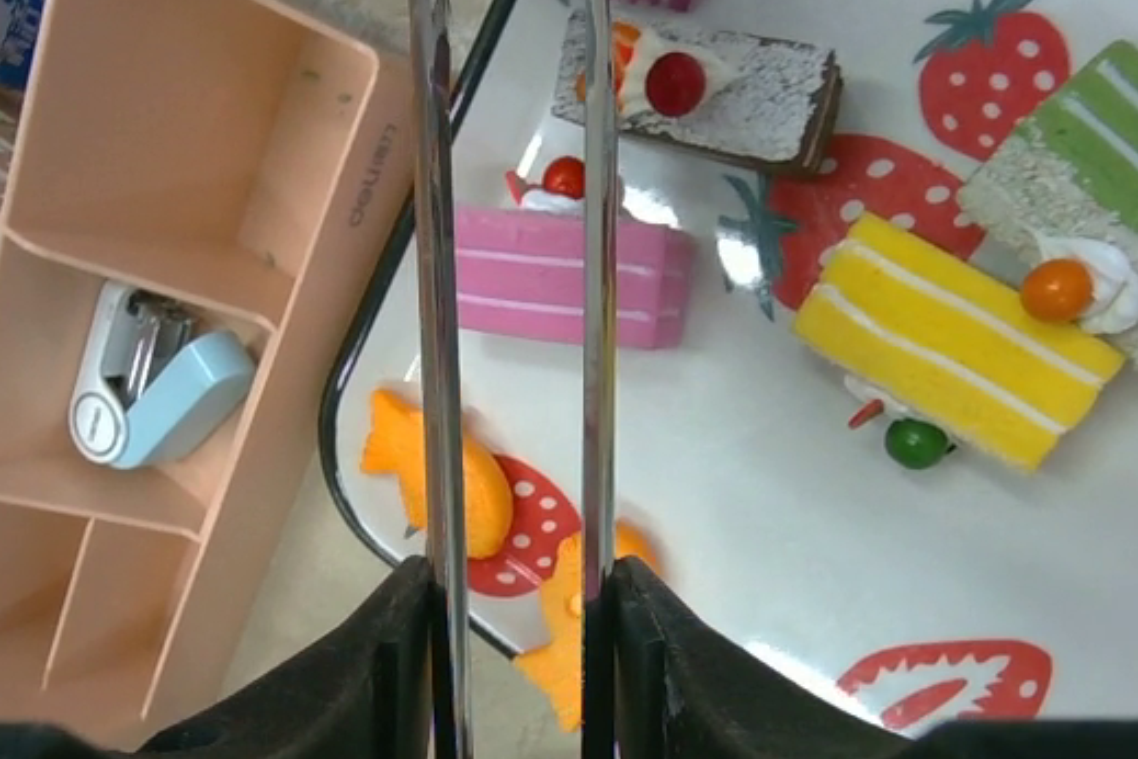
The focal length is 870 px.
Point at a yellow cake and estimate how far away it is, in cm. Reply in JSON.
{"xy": [906, 316], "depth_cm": 19.7}
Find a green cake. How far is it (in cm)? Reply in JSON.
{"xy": [1112, 163], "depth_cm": 16.8}
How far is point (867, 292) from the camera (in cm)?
19.9
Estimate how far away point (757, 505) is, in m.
0.25
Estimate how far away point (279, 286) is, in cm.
28.6
